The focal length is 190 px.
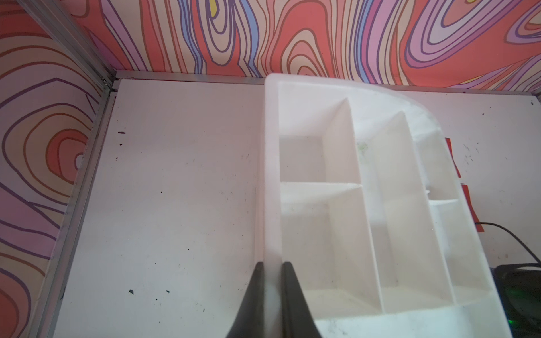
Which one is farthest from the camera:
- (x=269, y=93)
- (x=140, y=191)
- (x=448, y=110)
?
(x=448, y=110)

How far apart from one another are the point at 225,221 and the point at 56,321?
27.1 centimetres

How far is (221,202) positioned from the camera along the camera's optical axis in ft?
1.177

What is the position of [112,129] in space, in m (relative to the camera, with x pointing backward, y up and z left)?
(-0.384, 0.074, 0.317)

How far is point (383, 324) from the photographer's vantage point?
13.6 centimetres

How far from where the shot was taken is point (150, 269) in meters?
0.313

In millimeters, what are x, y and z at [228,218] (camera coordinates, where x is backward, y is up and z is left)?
(-351, -84, 76)

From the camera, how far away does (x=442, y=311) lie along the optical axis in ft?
0.467

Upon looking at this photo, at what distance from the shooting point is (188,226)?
13.37 inches

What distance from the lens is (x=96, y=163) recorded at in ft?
1.209

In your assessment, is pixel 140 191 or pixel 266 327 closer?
pixel 266 327

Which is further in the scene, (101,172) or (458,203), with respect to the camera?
(101,172)

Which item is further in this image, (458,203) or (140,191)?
(140,191)

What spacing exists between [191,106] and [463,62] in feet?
2.207

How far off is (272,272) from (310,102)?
13.2 cm

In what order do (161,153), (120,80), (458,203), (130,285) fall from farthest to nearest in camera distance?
(120,80), (161,153), (130,285), (458,203)

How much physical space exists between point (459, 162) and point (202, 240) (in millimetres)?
586

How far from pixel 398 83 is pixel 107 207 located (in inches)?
28.50

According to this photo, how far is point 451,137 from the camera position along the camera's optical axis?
0.466m

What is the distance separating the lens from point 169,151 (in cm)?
38.1

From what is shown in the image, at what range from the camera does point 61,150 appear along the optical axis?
0.360m

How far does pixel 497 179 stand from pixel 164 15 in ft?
2.583

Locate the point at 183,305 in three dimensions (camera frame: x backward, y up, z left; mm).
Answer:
(-302, -199, 135)
